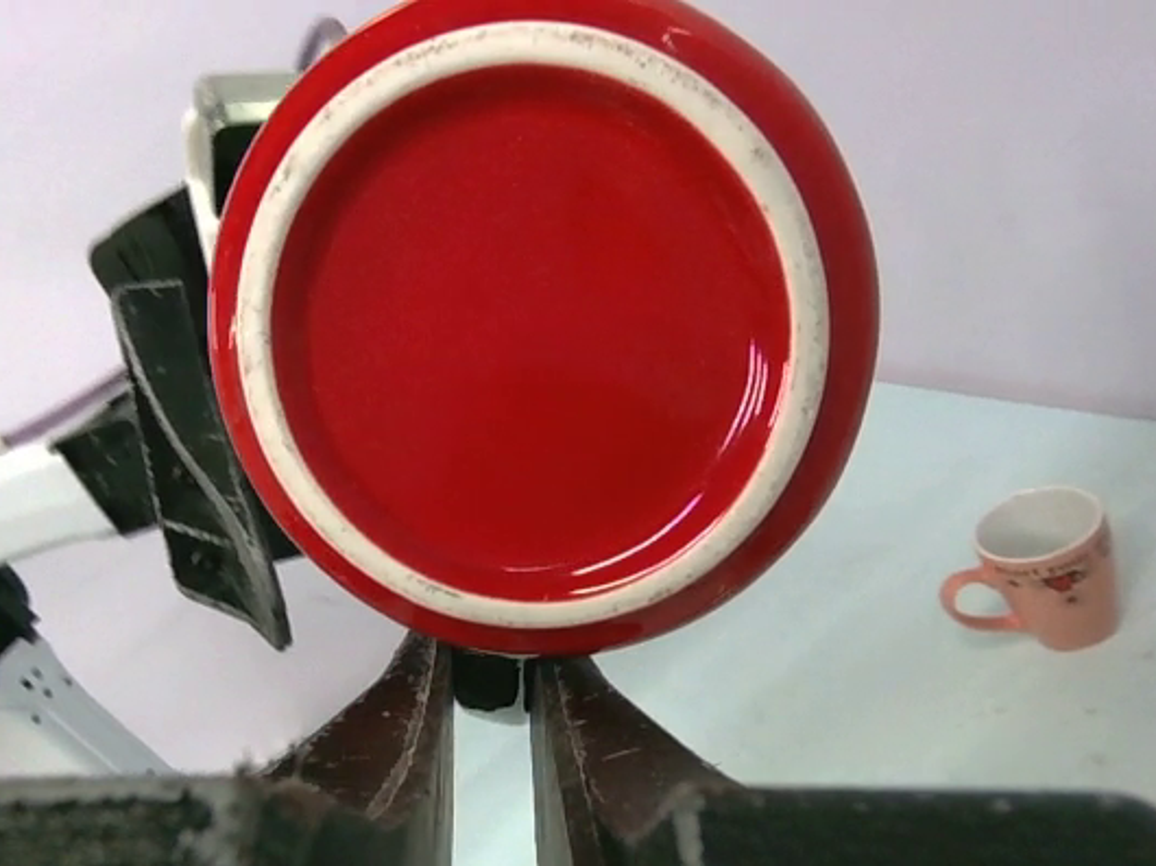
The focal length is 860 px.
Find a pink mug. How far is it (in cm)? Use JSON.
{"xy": [1065, 566], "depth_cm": 47.8}
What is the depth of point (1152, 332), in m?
0.589
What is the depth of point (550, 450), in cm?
10.5
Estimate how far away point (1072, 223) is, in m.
0.589
